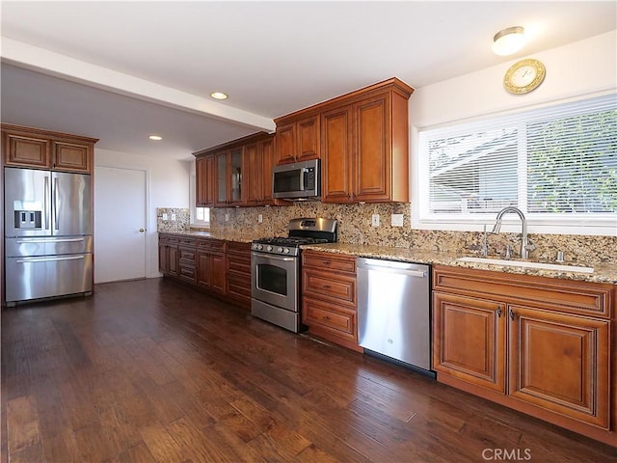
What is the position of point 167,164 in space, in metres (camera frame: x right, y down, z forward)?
(-2.77, -1.32, 6.25)

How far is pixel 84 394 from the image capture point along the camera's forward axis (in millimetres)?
2082

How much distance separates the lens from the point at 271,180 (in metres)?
4.11

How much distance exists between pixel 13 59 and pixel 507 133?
3.61m

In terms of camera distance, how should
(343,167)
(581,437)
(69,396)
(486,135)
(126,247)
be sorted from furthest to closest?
(126,247) → (343,167) → (486,135) → (69,396) → (581,437)

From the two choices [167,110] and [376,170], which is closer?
[376,170]

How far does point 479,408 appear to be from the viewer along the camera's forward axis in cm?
196

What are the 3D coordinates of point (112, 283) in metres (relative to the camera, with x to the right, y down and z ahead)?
(-3.40, 0.89, 5.51)

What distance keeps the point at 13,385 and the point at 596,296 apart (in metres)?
3.62

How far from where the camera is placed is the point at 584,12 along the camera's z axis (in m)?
1.83

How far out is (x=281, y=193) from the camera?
12.6 ft

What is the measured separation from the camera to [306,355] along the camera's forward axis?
2715mm

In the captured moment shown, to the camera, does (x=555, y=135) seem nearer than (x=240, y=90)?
Yes

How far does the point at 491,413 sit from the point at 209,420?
1.67 m

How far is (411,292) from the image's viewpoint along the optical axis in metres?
2.36

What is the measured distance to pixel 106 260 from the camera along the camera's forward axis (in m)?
5.54

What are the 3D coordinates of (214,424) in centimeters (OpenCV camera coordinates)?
(-53, 109, 180)

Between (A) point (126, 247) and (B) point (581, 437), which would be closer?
(B) point (581, 437)

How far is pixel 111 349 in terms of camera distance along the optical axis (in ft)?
9.13

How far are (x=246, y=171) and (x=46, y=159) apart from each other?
8.68 ft

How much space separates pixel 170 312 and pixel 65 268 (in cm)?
186

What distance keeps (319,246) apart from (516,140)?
1.87 m

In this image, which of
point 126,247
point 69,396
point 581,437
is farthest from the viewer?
point 126,247
